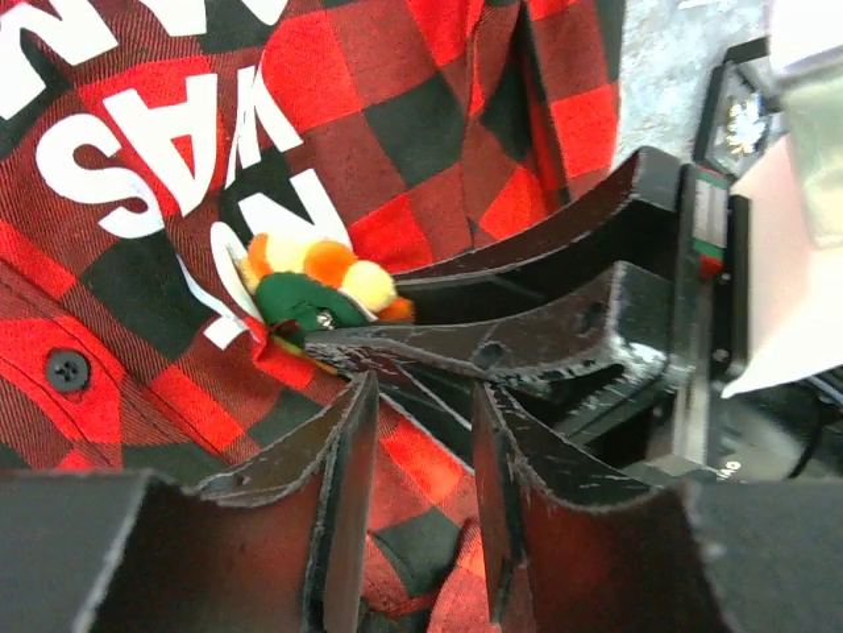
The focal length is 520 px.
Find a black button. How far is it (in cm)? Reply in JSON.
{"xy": [69, 369], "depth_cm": 15.5}
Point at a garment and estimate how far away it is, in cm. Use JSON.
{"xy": [414, 131], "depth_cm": 21.0}
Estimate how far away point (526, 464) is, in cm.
8.2
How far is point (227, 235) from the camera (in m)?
0.177
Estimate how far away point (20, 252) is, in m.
0.145
